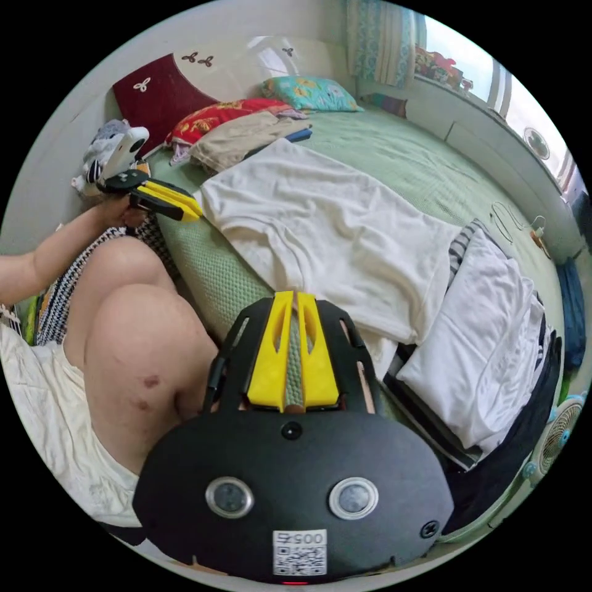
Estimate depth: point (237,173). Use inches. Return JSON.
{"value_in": 12.1}
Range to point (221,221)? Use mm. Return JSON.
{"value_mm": 274}
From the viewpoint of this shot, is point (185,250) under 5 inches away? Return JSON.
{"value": false}
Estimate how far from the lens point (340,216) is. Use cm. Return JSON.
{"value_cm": 26.5}
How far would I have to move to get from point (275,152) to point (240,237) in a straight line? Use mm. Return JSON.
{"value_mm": 261}
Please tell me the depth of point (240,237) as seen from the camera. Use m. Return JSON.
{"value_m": 0.261}
